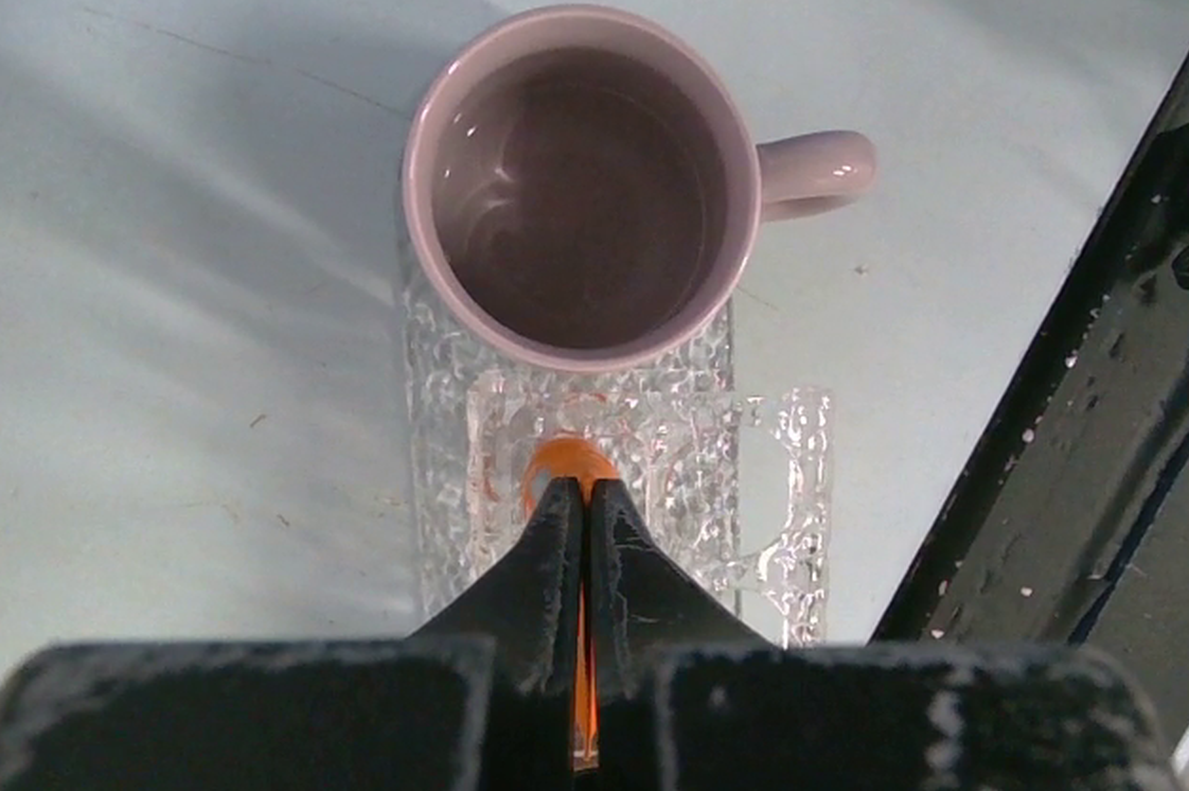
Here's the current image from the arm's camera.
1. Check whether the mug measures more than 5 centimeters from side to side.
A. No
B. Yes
B. Yes
